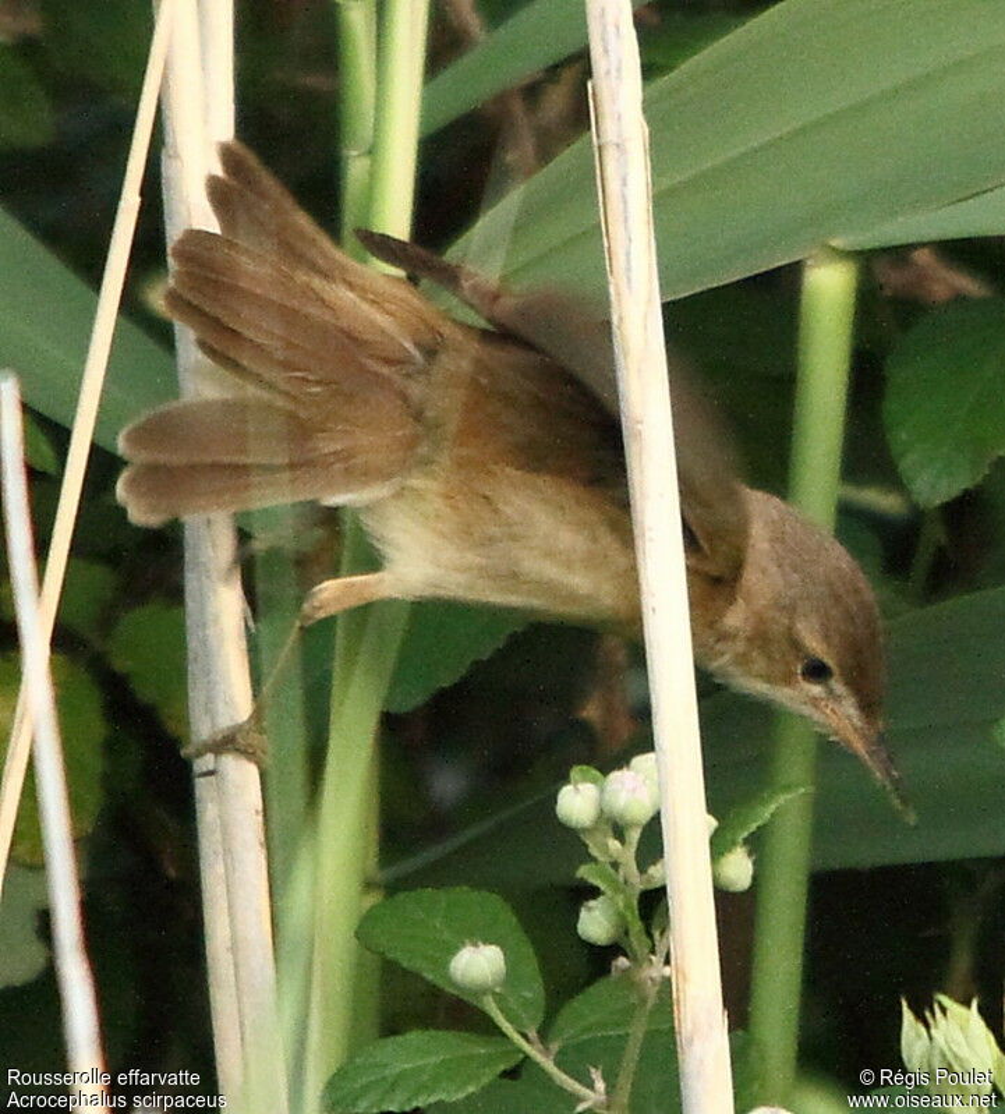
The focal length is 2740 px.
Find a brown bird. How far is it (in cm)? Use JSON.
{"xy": [480, 455], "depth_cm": 34.9}
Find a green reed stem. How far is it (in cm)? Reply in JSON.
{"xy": [799, 738], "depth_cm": 31.8}
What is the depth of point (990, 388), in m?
0.326
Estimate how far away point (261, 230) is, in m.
0.310
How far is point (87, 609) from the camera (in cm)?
34.2
